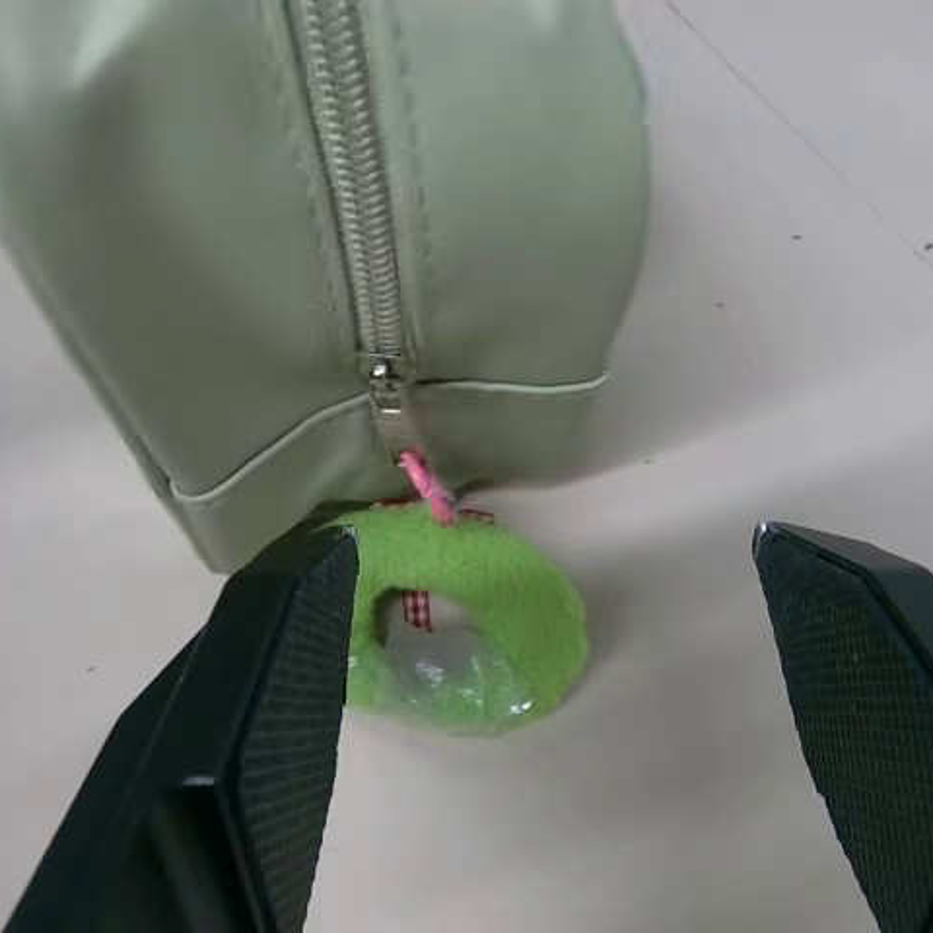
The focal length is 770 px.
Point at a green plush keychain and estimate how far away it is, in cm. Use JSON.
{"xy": [525, 611], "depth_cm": 17.0}
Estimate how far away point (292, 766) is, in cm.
7.1
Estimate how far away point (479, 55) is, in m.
0.111
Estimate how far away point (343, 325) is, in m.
0.135
